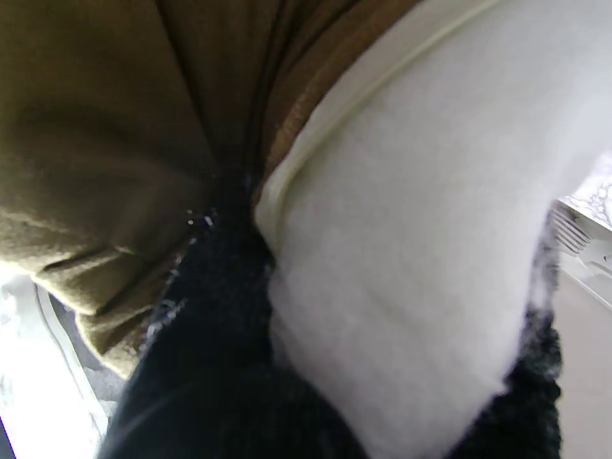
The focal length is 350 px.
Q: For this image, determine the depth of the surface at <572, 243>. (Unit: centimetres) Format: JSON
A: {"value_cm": 44.6}
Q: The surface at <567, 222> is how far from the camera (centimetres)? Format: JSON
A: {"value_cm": 45.3}
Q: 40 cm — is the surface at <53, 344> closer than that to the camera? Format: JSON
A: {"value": false}
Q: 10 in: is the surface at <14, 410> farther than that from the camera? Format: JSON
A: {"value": true}
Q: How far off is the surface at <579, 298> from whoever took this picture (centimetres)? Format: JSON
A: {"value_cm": 43.2}
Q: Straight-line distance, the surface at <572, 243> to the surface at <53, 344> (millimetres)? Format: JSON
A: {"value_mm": 1074}
